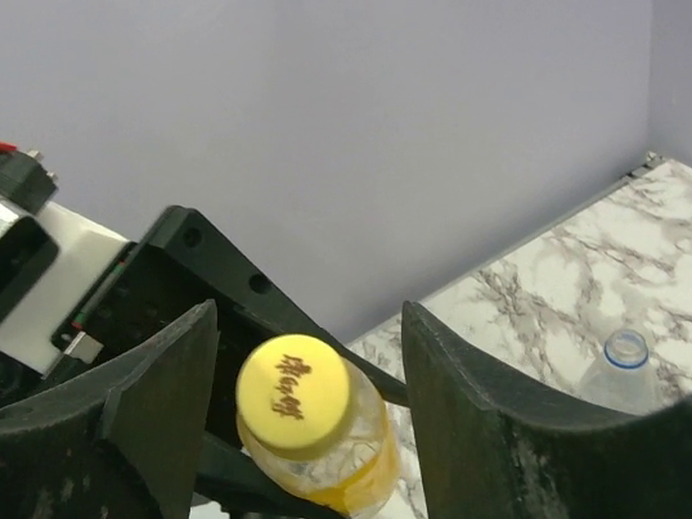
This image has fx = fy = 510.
Prompt: How far from the spot at [125, 284] is the yellow cap seen at [292, 396]?
Response: 0.098 m

Prompt: What depth does the camera see the spot at [515, 189] at?
Response: 0.786 m

Prompt: Q: distance between the spot at [648, 0] and the spot at [234, 269]?
Response: 0.761 m

